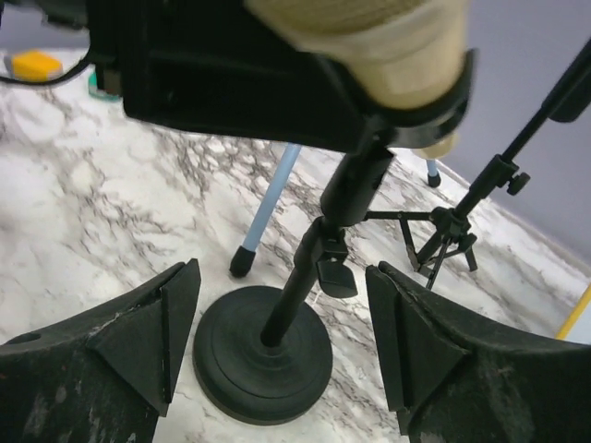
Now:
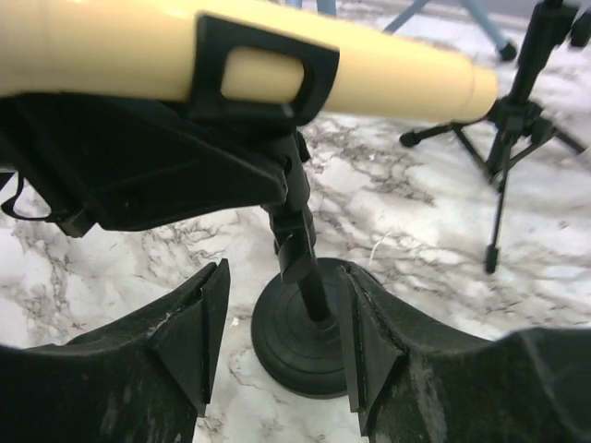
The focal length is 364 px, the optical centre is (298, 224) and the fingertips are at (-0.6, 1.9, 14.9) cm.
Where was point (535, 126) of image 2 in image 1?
[465, 238]
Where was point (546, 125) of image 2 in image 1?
[472, 239]
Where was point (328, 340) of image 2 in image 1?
[275, 366]
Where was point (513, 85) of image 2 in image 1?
[460, 202]
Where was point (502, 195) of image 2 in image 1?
[432, 281]
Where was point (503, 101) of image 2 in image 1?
[450, 211]
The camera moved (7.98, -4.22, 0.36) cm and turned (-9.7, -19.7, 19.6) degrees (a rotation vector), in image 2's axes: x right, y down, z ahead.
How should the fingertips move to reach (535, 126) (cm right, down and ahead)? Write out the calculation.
Match in image 1: (465, 238)
Lens distortion: small
Corrected for the turn = (465, 238) rotated by (9.7, 19.7, -19.6) degrees = (639, 72)
Shift in x = 639 - 535 = 104 px
Pixels from centre = 639 - 298 = 341 px
Depth = (focal length × move right - pixels from centre × move ahead) / shift = (364 × 7.98 - 341 × 0.36) / 104 = (2904.72 - 122.76) / 104 = 2781.96 / 104 = 26.7 cm
Right of the camera ≈ 17.7 cm
Down from the camera ≈ -7.3 cm
From the fingertips = (right, down, depth) - fingertips = (17.7, -7.3, 26.7) - (-0.6, 1.9, 14.9) = (18.3, -9.2, 11.8) cm
If I closed now, would that point be between the fingertips? no
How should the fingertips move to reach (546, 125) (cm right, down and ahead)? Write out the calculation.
Match in image 1: (472, 239)
Lens distortion: small
Corrected for the turn = (472, 239) rotated by (9.7, 19.7, -19.6) degrees = (651, 69)
Shift in x = 651 - 546 = 105 px
Pixels from centre = 651 - 298 = 353 px
Depth = (focal length × move right - pixels from centre × move ahead) / shift = (364 × 7.98 - 353 × 0.36) / 105 = (2904.72 - 127.08) / 105 = 2777.64 / 105 = 26.5 cm
Right of the camera ≈ 18.4 cm
Down from the camera ≈ -7.3 cm
From the fingertips = (right, down, depth) - fingertips = (18.4, -7.3, 26.5) - (-0.6, 1.9, 14.9) = (19.0, -9.2, 11.6) cm
If I closed now, would that point be between the fingertips? no
